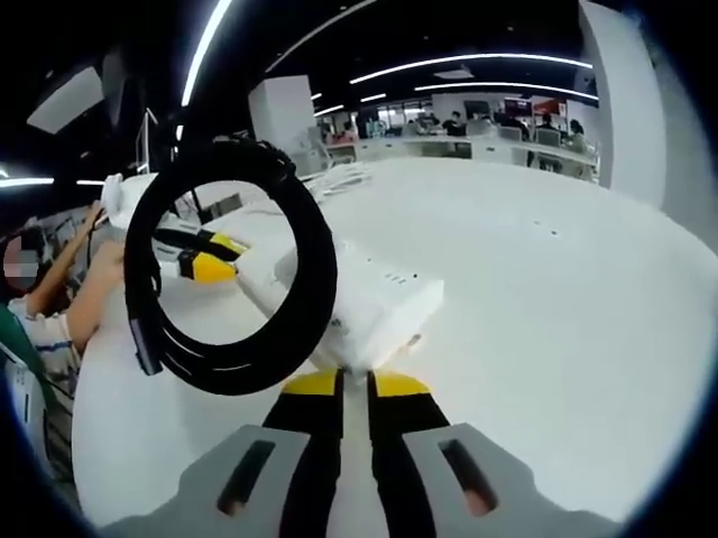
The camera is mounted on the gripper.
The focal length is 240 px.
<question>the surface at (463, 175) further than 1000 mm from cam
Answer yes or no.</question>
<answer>no</answer>
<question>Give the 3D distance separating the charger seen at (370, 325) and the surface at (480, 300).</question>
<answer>98 mm</answer>
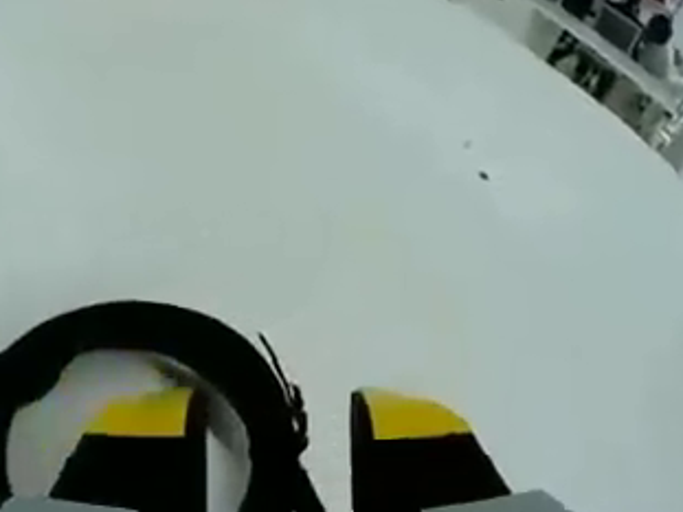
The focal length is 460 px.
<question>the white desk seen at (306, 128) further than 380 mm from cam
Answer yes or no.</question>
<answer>no</answer>
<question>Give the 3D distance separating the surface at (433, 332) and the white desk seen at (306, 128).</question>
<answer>143 mm</answer>
